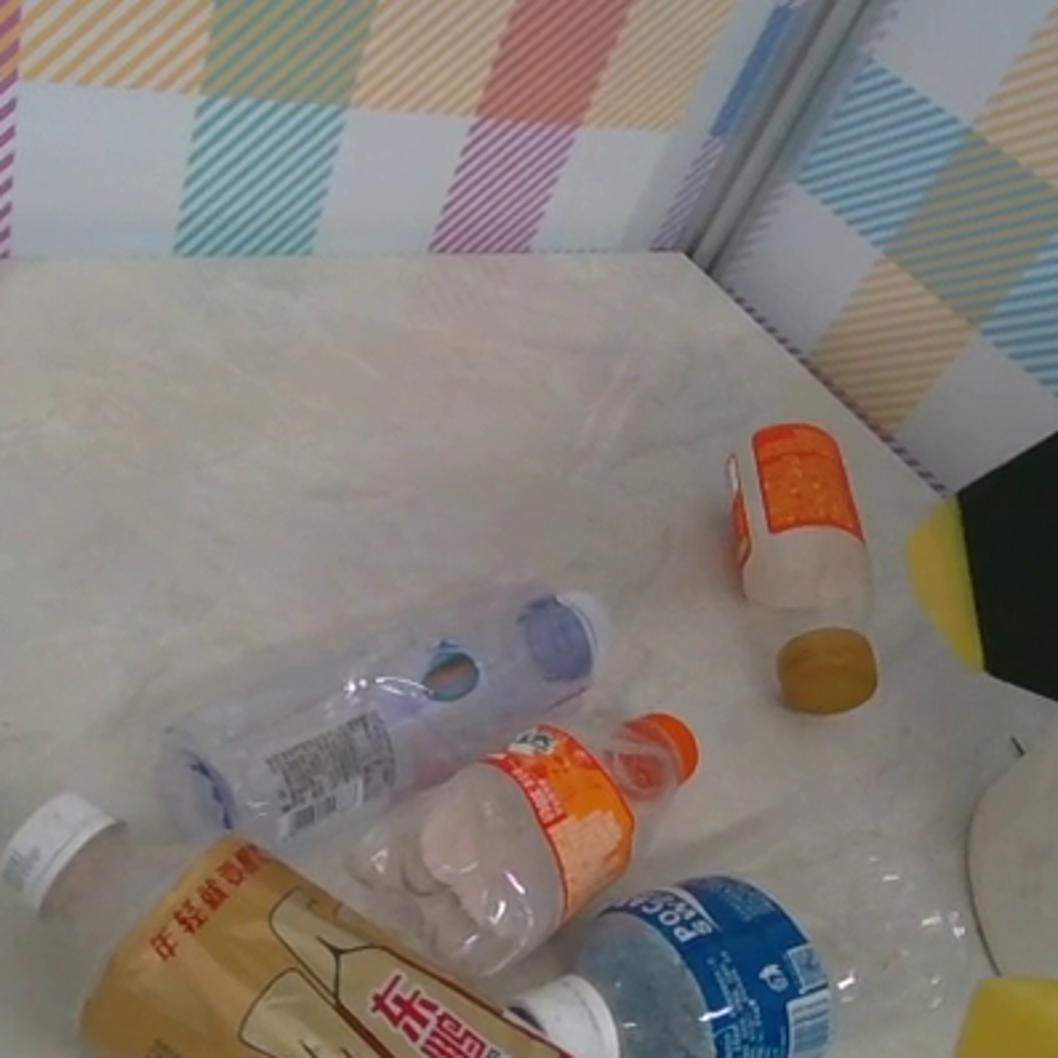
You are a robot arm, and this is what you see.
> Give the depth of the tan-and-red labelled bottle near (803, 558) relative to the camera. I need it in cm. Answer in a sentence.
The depth of the tan-and-red labelled bottle near (803, 558) is 48.0 centimeters.
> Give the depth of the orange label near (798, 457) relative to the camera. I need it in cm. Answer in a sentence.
The depth of the orange label near (798, 457) is 50.6 centimeters.
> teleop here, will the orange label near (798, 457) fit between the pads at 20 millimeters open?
no
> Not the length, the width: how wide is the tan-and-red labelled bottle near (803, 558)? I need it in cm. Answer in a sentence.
The tan-and-red labelled bottle near (803, 558) is roughly 5.7 centimeters across.
